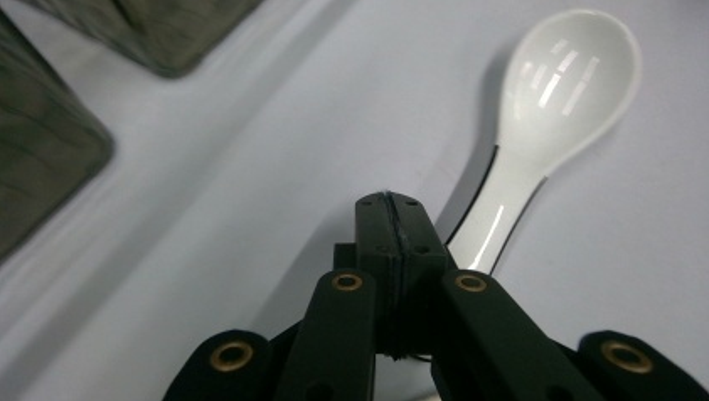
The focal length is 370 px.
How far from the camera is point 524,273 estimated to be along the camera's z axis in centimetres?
11.7

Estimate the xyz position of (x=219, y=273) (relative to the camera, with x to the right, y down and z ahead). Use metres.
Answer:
(-0.040, 0.022, 0.109)

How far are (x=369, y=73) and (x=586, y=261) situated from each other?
0.103 metres

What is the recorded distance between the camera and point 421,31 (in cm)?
15.5

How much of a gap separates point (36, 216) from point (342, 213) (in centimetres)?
9.0

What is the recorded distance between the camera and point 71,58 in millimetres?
134

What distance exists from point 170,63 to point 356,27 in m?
0.074

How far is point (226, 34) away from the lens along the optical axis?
14.4 centimetres

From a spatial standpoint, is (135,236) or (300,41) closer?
(135,236)

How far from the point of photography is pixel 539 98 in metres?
0.138

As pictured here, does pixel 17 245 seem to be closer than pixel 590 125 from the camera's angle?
Yes

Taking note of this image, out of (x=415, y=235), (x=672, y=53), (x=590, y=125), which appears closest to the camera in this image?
(x=415, y=235)

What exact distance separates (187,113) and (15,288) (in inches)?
2.84

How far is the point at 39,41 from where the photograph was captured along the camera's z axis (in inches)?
5.35

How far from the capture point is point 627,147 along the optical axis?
0.459 feet

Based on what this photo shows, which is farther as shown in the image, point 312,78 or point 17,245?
point 312,78

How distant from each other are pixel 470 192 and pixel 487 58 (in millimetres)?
64

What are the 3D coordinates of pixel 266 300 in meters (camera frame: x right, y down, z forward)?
(-0.026, 0.029, 0.107)

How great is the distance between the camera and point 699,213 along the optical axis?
131 millimetres

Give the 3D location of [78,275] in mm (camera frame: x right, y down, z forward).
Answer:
(-81, 22, 106)

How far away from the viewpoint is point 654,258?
12.3 cm

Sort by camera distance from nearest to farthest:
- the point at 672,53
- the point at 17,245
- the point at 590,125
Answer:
the point at 17,245
the point at 590,125
the point at 672,53
